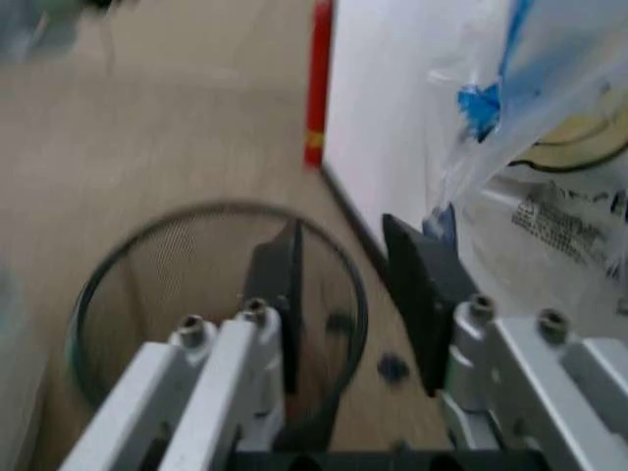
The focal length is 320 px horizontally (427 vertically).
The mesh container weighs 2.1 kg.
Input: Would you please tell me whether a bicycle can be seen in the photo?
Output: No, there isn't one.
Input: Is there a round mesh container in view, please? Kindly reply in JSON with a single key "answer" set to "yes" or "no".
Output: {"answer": "yes"}
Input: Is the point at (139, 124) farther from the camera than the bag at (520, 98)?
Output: Yes
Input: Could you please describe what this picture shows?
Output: A two-fingered gripper with black tips and silver metal linkages reaches over a beige floor, with a dark round mesh container, a red stick-like object, a white panel and clear plastic packaging around it.
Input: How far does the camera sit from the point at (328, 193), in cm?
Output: ~105.3 cm
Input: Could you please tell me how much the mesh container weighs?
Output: 2.1 kg
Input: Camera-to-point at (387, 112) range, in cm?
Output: ~70.0 cm
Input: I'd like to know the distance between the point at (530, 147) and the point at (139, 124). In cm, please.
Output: ~144.0 cm
